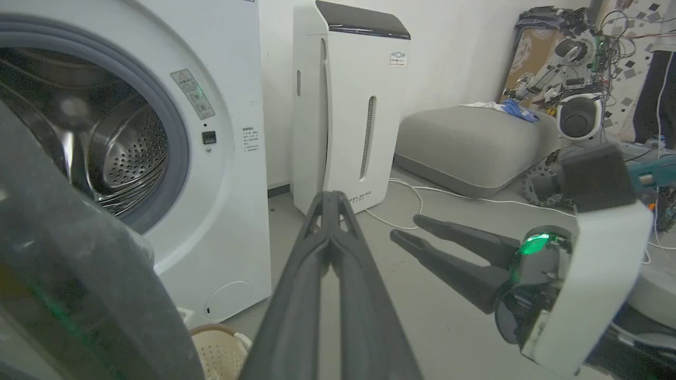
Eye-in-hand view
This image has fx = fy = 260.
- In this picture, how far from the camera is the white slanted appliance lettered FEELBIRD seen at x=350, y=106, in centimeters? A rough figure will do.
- 80 cm
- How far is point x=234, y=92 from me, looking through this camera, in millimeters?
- 429 mm
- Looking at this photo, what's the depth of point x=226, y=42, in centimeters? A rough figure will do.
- 39 cm
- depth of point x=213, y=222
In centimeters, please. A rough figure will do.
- 50 cm
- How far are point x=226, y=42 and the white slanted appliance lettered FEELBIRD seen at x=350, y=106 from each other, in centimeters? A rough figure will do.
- 46 cm
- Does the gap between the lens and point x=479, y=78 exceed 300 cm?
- Nope
